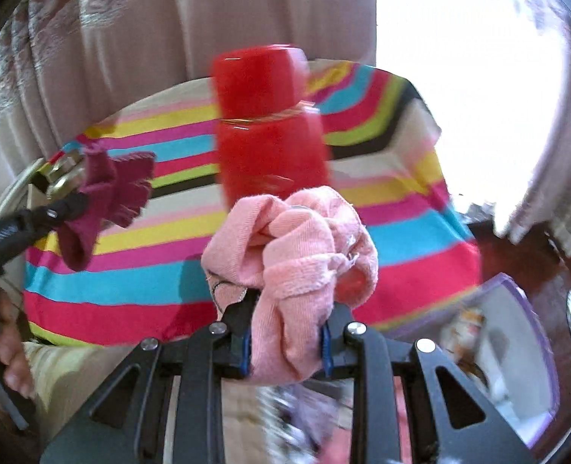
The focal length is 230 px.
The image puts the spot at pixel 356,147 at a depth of 43 centimeters.
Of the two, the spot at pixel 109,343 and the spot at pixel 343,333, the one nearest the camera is the spot at pixel 343,333.
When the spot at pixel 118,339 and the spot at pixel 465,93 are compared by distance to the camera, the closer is the spot at pixel 118,339.
